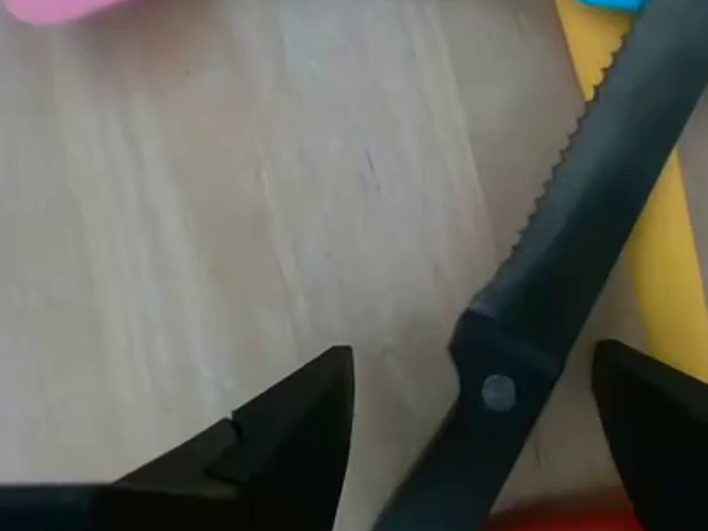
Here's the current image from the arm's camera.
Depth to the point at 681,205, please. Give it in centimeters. 8.9 cm
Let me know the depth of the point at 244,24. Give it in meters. 0.124 m
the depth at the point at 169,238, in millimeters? 129 mm
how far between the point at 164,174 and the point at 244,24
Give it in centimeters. 3.7 cm
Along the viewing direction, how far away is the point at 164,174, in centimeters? 13.0 cm
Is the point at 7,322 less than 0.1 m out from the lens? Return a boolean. false
